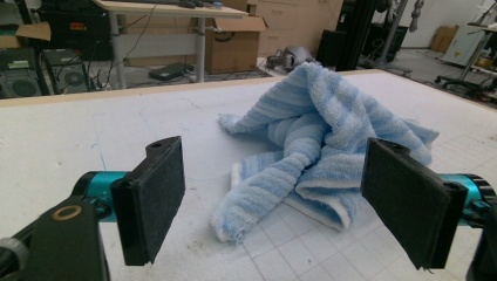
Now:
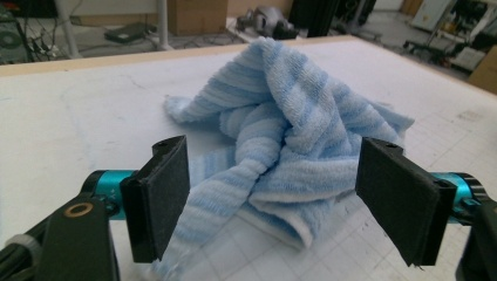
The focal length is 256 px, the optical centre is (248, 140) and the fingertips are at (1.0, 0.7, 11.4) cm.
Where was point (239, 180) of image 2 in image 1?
[290, 168]
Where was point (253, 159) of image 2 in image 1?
[300, 153]
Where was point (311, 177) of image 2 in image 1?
[347, 167]
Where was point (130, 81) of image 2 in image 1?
[190, 103]
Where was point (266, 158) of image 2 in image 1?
[310, 153]
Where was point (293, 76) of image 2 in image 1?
[331, 91]
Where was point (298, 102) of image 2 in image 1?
[335, 109]
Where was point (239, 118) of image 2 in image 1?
[285, 127]
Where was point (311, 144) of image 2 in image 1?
[347, 141]
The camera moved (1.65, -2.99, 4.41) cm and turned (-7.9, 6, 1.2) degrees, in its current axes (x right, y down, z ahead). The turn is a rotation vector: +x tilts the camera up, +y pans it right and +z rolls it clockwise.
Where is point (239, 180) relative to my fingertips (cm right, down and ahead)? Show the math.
In image 1: (290, 168)
Lens distortion: small
Corrected for the turn = (290, 168) rotated by (7.9, -6, -1.2) degrees = (263, 132)
Disparity in y = 132 - 180 = -48 px
Pixels from centre = 132 - 140 = -8 px
Depth = (focal length * move down - pixels from centre * move ahead) / disparity = (256 * (-2.99) - (-8) * 4.41) / (-48) = (-765.44 - (-35.28)) / (-48) = -730.16 / (-48) = 15.2 cm
Right of the camera = (x - centre x) * depth / focal length = (239 - 248) * 15.2 / 256 = -0.5 cm
Down from the camera = (y - centre y) * depth / focal length = (180 - 140) * 15.2 / 256 = 2.4 cm
From the fingertips = (right, down, depth) - fingertips = (-0.5, 2.4, 15.2) - (1.0, 0.7, 11.4) = (-1.5, 1.7, 3.8) cm
Between the fingers? no
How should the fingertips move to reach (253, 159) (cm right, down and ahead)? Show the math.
In image 1: (300, 153)
Lens distortion: small
Corrected for the turn = (300, 153) rotated by (7.9, -6, -1.2) degrees = (273, 117)
Disparity in y = 117 - 159 = -42 px
Pixels from centre = 117 - 140 = -23 px
Depth = (focal length * move down - pixels from centre * move ahead) / disparity = (256 * (-2.99) - (-23) * 4.41) / (-42) = (-765.44 - (-101.43)) / (-42) = -664.01 / (-42) = 15.8 cm
Right of the camera = (x - centre x) * depth / focal length = (253 - 248) * 15.8 / 256 = 0.3 cm
Down from the camera = (y - centre y) * depth / focal length = (159 - 140) * 15.8 / 256 = 1.2 cm
From the fingertips = (right, down, depth) - fingertips = (0.3, 1.2, 15.8) - (1.0, 0.7, 11.4) = (-0.7, 0.5, 4.4) cm
Between the fingers? no
